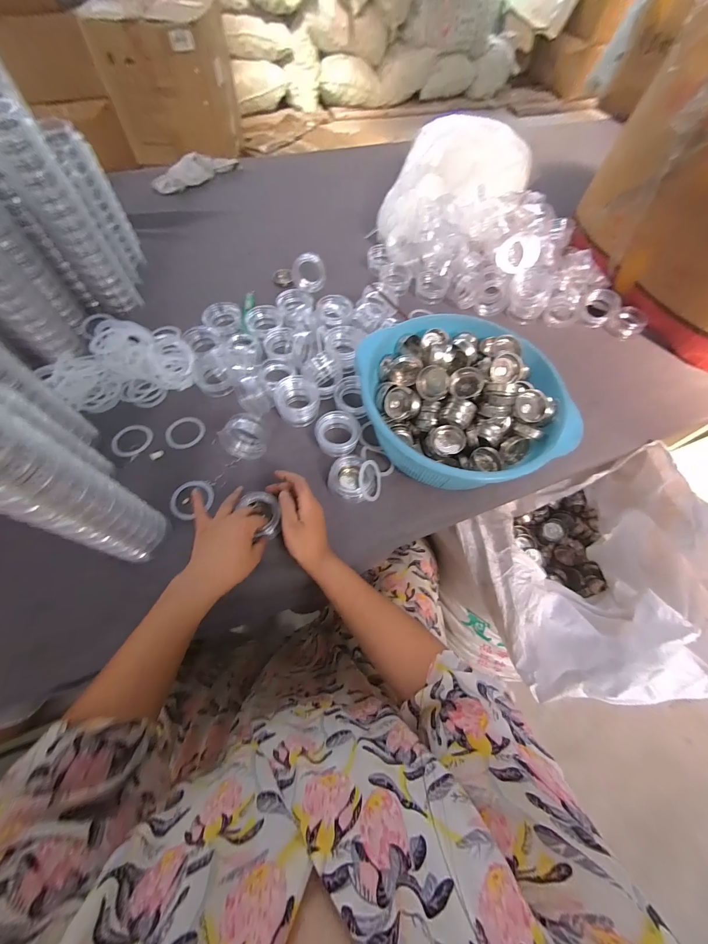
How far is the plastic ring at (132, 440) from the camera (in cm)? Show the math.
Endpoints: (110, 442), (152, 442)
Physical size ≈ 6.6 cm
Apparent size = 152 - 110 = 42 px
Focal length ≈ 330 px
Distance = focal length * physical size / apparent size = 330 * 6.6 / 42 = 51.9 cm
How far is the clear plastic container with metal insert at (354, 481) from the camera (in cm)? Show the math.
Endpoints: (327, 479), (381, 479)
Physical size ≈ 8.0 cm
Apparent size = 381 - 327 = 54 px
Distance = focal length * physical size / apparent size = 330 * 8.0 / 54 = 48.9 cm
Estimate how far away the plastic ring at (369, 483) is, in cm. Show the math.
Endpoints: (370, 459), (368, 502)
Physical size ≈ 6.2 cm
Apparent size = sqrt((370 - 368)^2 + (502 - 459)^2) = 43 px
Distance = focal length * physical size / apparent size = 330 * 6.2 / 43 = 47.6 cm
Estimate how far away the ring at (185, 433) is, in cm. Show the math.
Endpoints: (165, 433), (205, 433)
Physical size ≈ 6.6 cm
Apparent size = 205 - 165 = 40 px
Distance = focal length * physical size / apparent size = 330 * 6.6 / 40 = 54.5 cm
